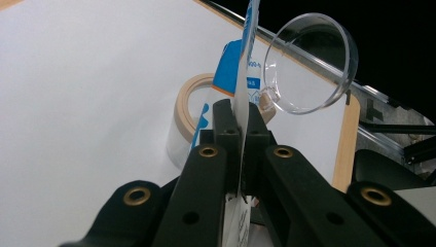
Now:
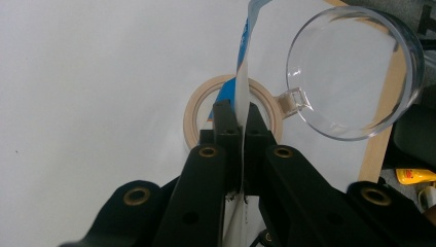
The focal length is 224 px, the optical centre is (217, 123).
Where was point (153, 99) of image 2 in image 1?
[143, 106]
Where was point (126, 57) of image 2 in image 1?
[126, 70]
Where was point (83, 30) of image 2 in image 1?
[92, 45]
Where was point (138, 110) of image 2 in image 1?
[127, 113]
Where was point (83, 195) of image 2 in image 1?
[52, 183]
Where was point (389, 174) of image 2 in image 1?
hidden
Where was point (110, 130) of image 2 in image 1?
[97, 125]
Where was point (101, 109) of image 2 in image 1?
[92, 106]
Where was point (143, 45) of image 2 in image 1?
[142, 64]
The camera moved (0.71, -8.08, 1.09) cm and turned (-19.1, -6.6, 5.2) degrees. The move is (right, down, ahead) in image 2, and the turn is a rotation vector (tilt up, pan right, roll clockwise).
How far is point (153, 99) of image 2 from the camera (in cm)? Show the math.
Same point in image 1: (143, 106)
Lens distortion: small
Without the rotation = (143, 106) rotated by (19.1, 6.6, -5.2) degrees = (161, 34)
Shift in y = 34 - 99 = -65 px
Pixels from centre = 34 - 123 = -89 px
Depth = (focal length · move down - pixels from centre · move ahead) / shift = (224 · (-8.08) - (-89) · 1.09) / (-65) = (-1809.92 - (-97.01)) / (-65) = -1712.91 / (-65) = 26.4 cm
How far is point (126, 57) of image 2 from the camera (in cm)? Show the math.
Same point in image 1: (126, 70)
Lens distortion: small
Without the rotation = (126, 70) rotated by (19.1, 6.6, -5.2) degrees = (136, -6)
Shift in y = -6 - 57 = -63 px
Pixels from centre = -6 - 123 = -129 px
Depth = (focal length · move down - pixels from centre · move ahead) / shift = (224 · (-8.08) - (-129) · 1.09) / (-63) = (-1809.92 - (-140.61)) / (-63) = -1669.31 / (-63) = 26.5 cm
